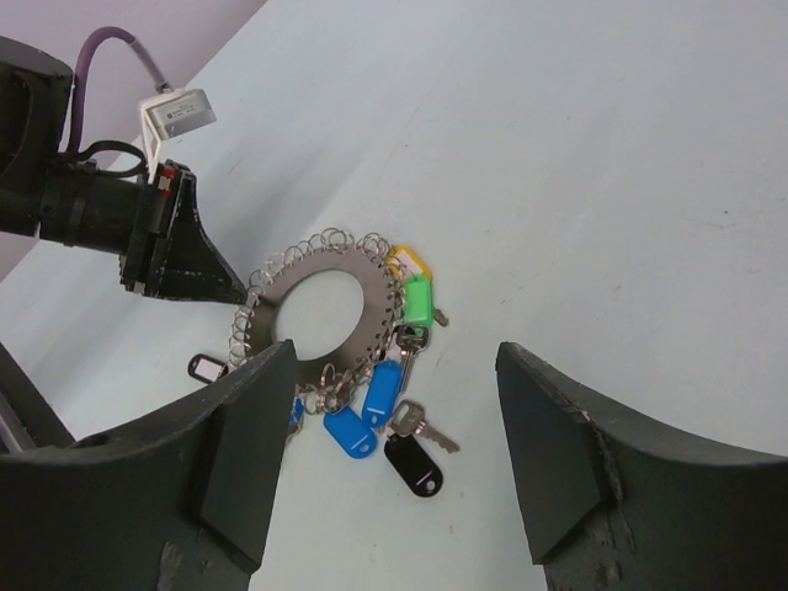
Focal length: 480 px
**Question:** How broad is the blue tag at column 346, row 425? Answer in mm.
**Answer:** approx. 21 millimetres

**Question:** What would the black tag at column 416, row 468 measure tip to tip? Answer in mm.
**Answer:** approx. 47 millimetres

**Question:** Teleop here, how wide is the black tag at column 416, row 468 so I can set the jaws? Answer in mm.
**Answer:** approx. 21 millimetres

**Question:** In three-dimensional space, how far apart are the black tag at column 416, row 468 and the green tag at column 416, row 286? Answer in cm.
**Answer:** approx. 13.3 centimetres

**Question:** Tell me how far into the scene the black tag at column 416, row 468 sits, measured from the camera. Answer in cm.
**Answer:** approx. 30.8 centimetres

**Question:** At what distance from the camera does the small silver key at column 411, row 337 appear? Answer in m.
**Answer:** approx. 0.355 metres

